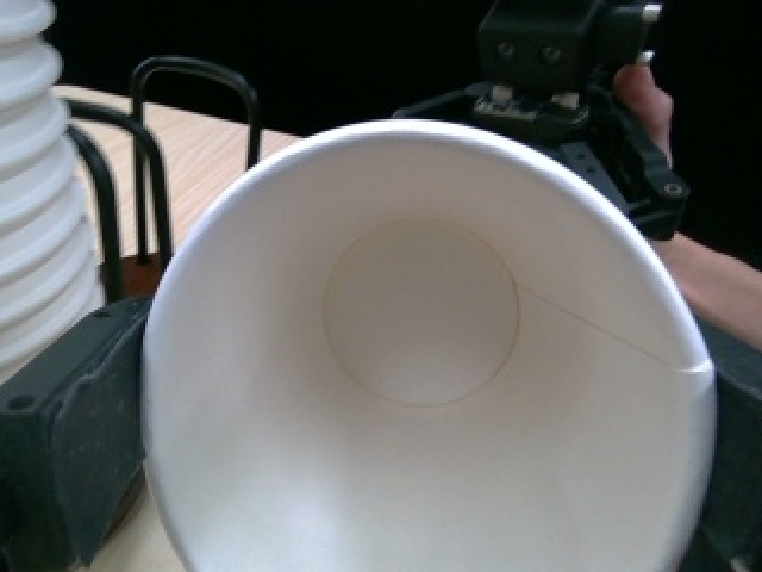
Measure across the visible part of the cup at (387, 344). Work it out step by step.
True size ≈ 7.4 cm
Edge pixels: (144, 344), (703, 344)
Size in the image = 703 - 144 = 559 px
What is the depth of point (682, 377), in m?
0.06
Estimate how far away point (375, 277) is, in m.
0.10
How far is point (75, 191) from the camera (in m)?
0.15
